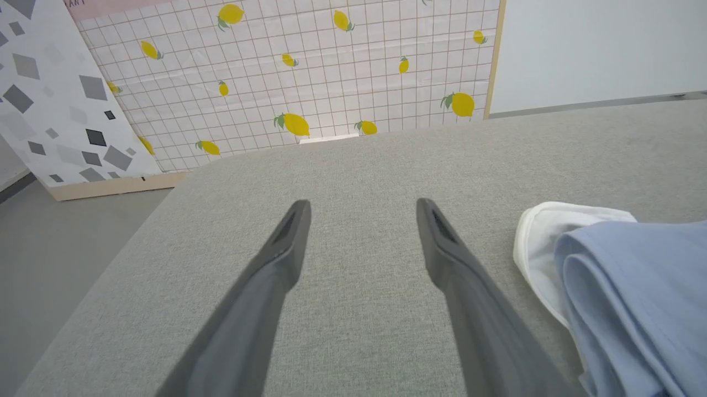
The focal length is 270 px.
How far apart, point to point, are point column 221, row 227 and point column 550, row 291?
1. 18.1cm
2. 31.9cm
2.
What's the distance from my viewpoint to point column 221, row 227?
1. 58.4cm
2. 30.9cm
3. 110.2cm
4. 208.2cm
2.
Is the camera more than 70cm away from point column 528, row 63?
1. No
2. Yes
2.
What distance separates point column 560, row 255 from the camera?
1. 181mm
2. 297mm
1.
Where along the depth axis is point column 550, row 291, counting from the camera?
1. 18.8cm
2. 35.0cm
1.
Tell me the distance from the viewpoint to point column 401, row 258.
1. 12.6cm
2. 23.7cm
2.
